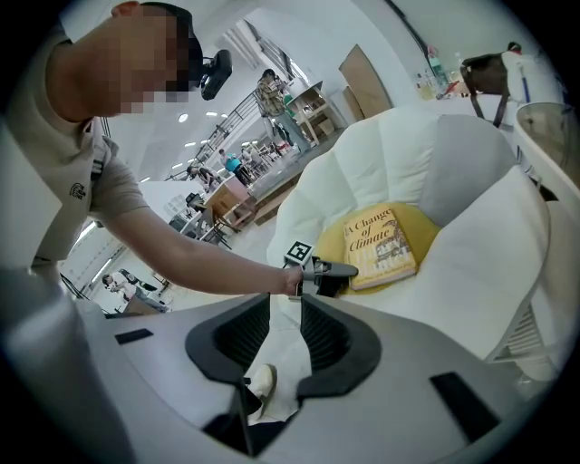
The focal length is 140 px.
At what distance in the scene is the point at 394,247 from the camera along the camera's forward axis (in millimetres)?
281

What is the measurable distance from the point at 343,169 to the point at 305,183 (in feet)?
0.618

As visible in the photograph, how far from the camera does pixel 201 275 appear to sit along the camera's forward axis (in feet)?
0.687

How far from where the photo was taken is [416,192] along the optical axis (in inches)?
13.56

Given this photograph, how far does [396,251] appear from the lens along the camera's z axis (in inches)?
10.74

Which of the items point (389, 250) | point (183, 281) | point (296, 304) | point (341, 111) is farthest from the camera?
point (341, 111)

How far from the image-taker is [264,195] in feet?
6.720

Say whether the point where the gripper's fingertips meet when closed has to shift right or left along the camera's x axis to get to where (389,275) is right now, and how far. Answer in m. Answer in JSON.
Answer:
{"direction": "right", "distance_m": 0.217}

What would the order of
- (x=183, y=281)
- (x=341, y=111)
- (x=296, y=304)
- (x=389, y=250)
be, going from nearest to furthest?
(x=183, y=281) → (x=389, y=250) → (x=296, y=304) → (x=341, y=111)

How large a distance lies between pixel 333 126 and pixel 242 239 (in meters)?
2.587

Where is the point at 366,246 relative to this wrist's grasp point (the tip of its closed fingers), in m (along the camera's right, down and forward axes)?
(0.210, -0.010, 0.233)

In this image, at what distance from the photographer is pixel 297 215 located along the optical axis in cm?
60.0

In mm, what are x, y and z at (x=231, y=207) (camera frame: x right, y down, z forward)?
(-941, -348, 2055)

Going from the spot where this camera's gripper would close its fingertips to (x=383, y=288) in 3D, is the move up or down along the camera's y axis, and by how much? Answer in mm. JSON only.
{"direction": "down", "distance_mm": 77}

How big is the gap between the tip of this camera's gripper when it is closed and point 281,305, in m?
0.385

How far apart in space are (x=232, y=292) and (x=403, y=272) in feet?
1.177

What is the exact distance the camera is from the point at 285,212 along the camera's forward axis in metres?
0.647

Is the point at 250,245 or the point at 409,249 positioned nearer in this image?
the point at 409,249

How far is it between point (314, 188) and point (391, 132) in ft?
1.264

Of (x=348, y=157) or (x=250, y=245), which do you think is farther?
(x=250, y=245)

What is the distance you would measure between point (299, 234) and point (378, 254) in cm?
31.7

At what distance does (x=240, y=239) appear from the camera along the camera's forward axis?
1.937m

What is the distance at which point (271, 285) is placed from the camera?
28.5 centimetres

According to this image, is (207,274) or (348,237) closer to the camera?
(207,274)

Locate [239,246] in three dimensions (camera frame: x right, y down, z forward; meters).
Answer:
(-0.690, 0.230, 1.770)

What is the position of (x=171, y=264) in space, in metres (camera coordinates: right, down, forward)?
(-0.201, 0.058, 0.184)
